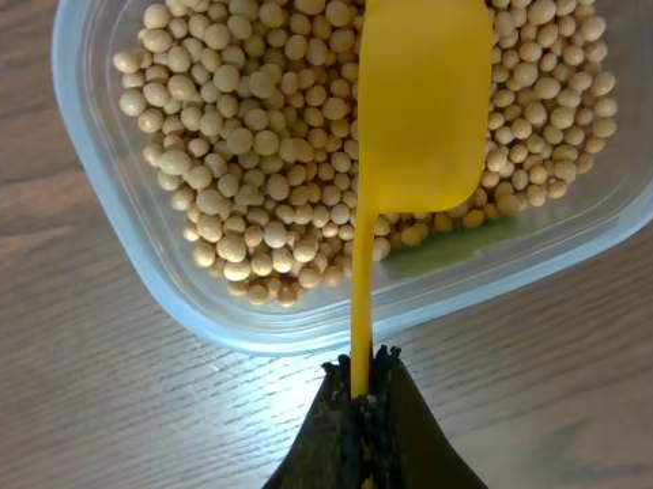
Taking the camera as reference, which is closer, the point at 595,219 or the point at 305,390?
the point at 595,219

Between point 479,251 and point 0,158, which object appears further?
point 0,158

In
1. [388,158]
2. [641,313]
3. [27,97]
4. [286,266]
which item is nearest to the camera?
[388,158]

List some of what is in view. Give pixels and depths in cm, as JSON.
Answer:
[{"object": "beans", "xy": [249, 177], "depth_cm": 13.0}, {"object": "scoop", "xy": [425, 110], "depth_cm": 10.8}, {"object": "tub", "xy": [263, 330], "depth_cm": 12.5}]

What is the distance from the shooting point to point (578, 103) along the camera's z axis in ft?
0.434

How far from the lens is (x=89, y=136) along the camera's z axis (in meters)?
0.109

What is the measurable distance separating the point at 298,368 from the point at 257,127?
123 millimetres

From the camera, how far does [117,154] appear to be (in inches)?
4.51

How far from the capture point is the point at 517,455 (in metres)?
0.224

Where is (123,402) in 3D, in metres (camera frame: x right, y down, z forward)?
(-0.093, 0.073, 0.209)

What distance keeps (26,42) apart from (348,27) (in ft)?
0.419

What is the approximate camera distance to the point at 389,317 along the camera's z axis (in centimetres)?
12.5

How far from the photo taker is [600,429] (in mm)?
222

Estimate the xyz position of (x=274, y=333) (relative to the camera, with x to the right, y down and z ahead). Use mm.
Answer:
(-14, 25, 125)

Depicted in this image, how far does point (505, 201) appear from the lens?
0.456 ft

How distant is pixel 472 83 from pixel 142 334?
0.559ft

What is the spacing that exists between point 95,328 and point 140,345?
20 mm

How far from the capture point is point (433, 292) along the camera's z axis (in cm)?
12.6
